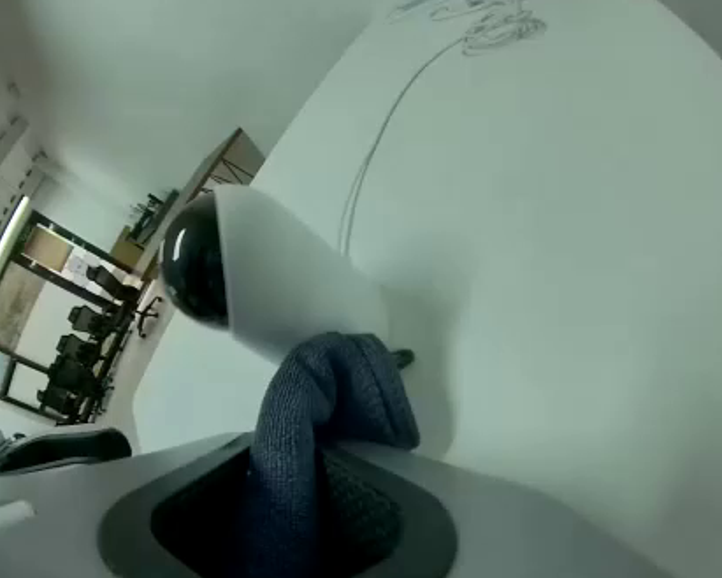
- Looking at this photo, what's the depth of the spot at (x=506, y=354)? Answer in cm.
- 10.6 centimeters
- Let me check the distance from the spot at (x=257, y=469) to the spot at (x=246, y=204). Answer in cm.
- 9.8 centimeters
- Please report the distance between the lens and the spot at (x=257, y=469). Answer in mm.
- 70 millimeters
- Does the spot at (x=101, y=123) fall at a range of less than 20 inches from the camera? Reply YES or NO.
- NO
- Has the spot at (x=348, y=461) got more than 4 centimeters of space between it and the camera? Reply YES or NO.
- YES
